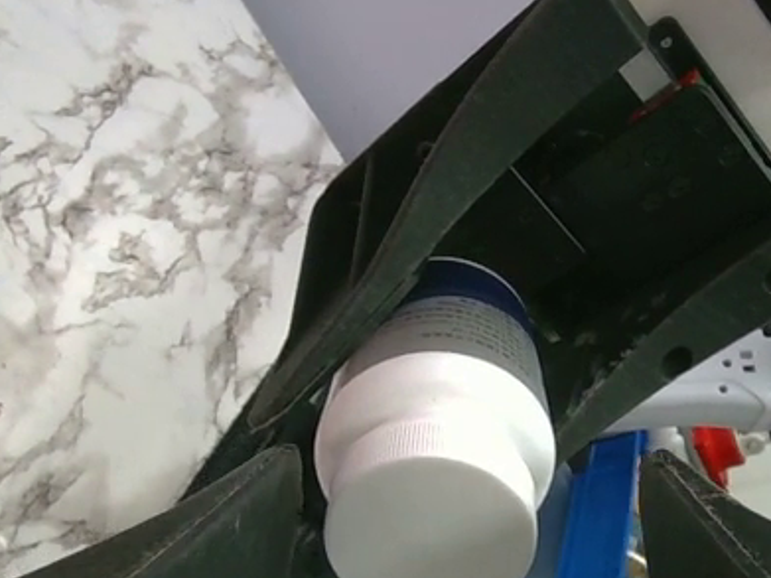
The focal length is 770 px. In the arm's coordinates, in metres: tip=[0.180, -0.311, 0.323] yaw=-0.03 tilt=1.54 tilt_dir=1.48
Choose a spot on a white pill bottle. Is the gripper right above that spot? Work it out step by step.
White pill bottle: at (436, 442)
Where the gripper would land: (467, 461)
Gap right in the picture ≈ -0.016 m
Gap up in the picture ≈ -0.005 m (as if seen from straight overhead; perspective puts the point's pixel above the landing spot)
Picture right, in the arm's axes = (cos(yaw), sin(yaw)) = (cos(-0.03), sin(-0.03)) = (1.000, -0.030)
Picture up, in the arm's axes = (-sin(yaw), cos(yaw)) = (0.030, 1.000)
Move = gap right × picture right + gap up × picture up = -0.016 × (1.000, -0.030) + (-0.005) × (0.030, 1.000) = (-0.016, -0.005) m
Target = tip + move = (0.180, -0.311) + (-0.016, -0.005) = (0.164, -0.316) m
Distance to move = √((-0.016)² + (-0.005)²) = 0.017 m
Lined up (within 0.02 m)? 0.017 < 0.02, so yes
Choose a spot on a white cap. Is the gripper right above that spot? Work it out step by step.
White cap: at (430, 527)
Where the gripper would land: (467, 461)
Gap right in the picture ≈ -0.006 m
Gap up in the picture ≈ -0.015 m
Picture right, in the arm's axes = (cos(yaw), sin(yaw)) = (cos(-0.03), sin(-0.03)) = (1.000, -0.030)
Picture up, in the arm's axes = (-sin(yaw), cos(yaw)) = (0.030, 1.000)
Move = gap right × picture right + gap up × picture up = -0.006 × (1.000, -0.030) + (-0.015) × (0.030, 1.000) = (-0.006, -0.015) m
Target = tip + move = (0.180, -0.311) + (-0.006, -0.015) = (0.174, -0.326) m
Distance to move = √((-0.006)² + (-0.015)²) = 0.016 m
Lined up (within 0.02 m)? 0.016 < 0.02, so yes
